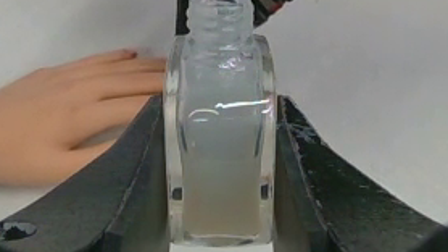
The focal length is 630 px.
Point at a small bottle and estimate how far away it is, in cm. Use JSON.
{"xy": [218, 100], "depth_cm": 12.8}
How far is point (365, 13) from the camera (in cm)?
51.0
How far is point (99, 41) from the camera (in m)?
0.492
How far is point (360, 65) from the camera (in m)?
0.482
